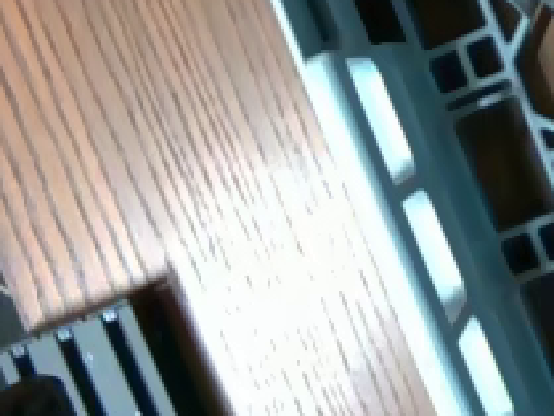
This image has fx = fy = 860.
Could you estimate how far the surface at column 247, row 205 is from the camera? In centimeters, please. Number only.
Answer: 33.9
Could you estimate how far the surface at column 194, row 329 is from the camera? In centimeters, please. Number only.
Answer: 35.5
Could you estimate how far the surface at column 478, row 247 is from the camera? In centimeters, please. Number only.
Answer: 27.8
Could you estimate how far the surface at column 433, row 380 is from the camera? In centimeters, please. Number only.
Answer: 22.0
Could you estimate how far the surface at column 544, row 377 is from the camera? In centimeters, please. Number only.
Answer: 29.1
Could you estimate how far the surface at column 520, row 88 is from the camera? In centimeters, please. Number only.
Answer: 28.2
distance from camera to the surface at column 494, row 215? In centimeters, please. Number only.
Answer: 29.8
